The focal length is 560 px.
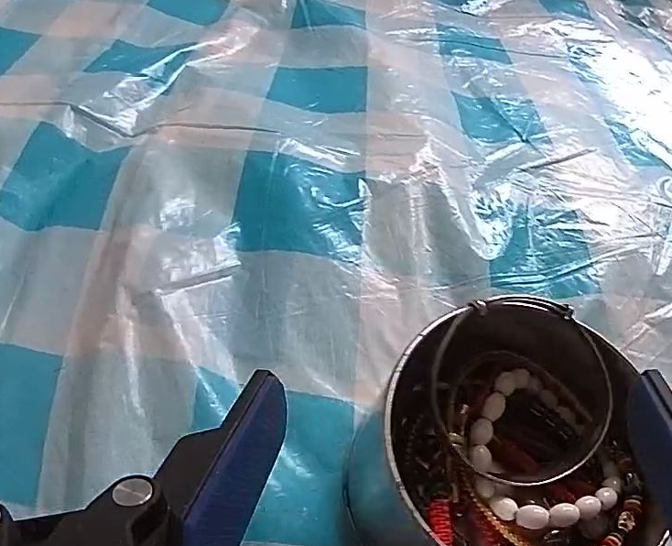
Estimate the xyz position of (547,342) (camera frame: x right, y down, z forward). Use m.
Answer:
(0.072, 0.025, 0.184)

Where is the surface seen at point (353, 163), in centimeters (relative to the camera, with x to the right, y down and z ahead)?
(0.8, -5.1, 26.2)

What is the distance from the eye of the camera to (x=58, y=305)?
19.4cm

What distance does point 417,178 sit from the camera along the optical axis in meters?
0.260

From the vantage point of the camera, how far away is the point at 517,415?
18.7cm

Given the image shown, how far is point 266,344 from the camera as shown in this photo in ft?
0.646

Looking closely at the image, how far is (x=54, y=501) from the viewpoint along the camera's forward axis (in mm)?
150

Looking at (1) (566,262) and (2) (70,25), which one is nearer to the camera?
(1) (566,262)

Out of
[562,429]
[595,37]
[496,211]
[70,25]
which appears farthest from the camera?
[595,37]

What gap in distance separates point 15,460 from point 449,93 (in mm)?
304

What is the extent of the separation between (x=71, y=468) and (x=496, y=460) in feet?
0.454

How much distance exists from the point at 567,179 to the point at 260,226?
169 mm

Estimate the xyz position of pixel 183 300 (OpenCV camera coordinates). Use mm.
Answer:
(-55, 10, 196)

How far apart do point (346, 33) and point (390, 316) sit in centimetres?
23.5

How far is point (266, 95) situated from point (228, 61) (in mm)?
51

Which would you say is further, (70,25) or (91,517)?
(70,25)

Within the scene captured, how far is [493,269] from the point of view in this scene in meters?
0.237

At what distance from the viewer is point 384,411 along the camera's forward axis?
5.67 inches

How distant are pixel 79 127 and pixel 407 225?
16.5 cm

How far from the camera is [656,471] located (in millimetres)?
87

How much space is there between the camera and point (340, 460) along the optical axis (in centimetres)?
17.8

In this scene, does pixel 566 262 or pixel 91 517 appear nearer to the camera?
pixel 91 517

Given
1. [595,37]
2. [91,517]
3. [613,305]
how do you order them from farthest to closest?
1. [595,37]
2. [613,305]
3. [91,517]
